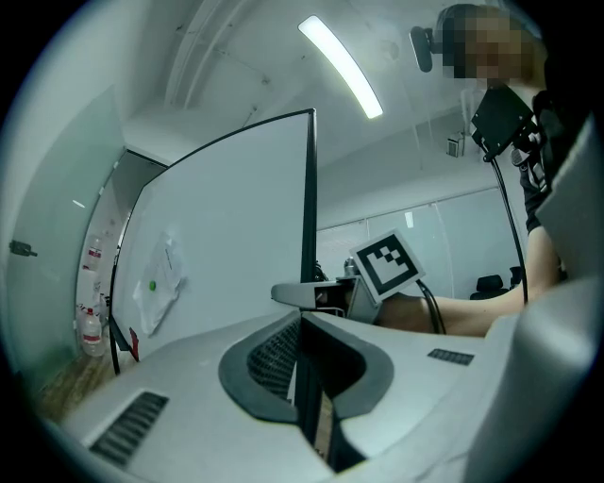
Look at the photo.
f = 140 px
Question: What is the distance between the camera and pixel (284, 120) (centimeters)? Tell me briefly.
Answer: The distance between the lens and pixel (284, 120) is 37.7 centimeters.

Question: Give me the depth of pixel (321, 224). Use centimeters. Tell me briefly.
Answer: Relative to the camera, pixel (321, 224) sits at a depth of 286.4 centimeters.

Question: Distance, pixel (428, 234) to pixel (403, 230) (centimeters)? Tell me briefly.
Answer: The segment joining pixel (428, 234) and pixel (403, 230) has a length of 36.6 centimeters.

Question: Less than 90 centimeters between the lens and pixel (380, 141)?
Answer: nope

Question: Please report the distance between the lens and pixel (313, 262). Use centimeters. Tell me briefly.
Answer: Pixel (313, 262) lies at roughly 21.1 centimeters from the camera.

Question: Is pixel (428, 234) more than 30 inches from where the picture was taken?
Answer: yep

